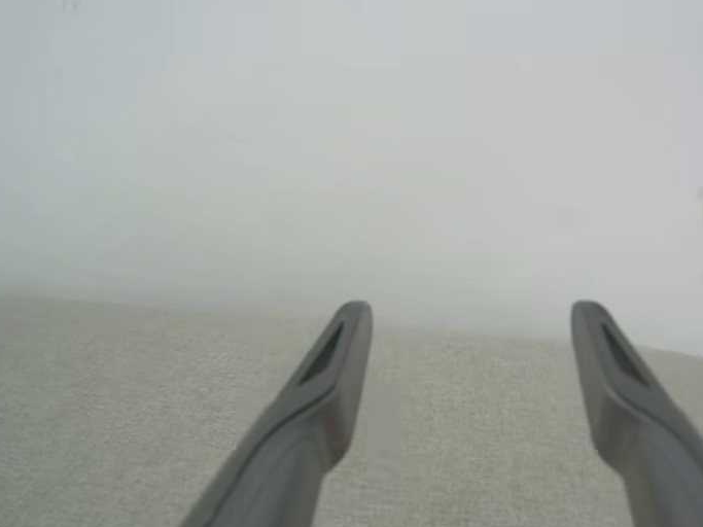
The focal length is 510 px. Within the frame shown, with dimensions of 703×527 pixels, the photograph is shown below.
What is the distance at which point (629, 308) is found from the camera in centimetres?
58.2

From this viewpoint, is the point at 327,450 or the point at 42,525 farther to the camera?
the point at 42,525

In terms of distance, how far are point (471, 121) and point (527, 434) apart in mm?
346

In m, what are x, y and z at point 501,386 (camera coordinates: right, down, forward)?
(0.117, 0.098, 0.383)

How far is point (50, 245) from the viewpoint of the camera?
0.733m

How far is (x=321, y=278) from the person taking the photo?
662 mm

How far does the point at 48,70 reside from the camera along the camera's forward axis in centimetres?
63.4

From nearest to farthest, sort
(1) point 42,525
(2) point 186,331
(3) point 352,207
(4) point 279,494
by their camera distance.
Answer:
(4) point 279,494 → (1) point 42,525 → (2) point 186,331 → (3) point 352,207

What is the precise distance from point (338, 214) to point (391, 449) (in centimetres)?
34.8

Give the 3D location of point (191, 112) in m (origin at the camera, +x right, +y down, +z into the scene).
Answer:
(-0.171, -0.165, 0.614)

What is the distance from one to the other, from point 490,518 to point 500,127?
15.93 inches

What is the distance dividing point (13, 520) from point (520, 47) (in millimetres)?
538

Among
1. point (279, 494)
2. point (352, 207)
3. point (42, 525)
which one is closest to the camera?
point (279, 494)

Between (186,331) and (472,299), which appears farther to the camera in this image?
(472,299)

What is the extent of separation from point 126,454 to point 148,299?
0.422 m

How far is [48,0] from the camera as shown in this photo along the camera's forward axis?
601mm

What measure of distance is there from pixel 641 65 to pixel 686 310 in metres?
0.305

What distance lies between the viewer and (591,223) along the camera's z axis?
0.553m

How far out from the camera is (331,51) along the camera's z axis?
0.550m

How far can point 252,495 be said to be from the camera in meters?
0.071

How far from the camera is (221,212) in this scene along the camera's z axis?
65.5cm

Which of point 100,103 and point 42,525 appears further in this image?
point 100,103

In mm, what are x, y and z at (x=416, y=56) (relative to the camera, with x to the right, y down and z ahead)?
(67, -214, 530)
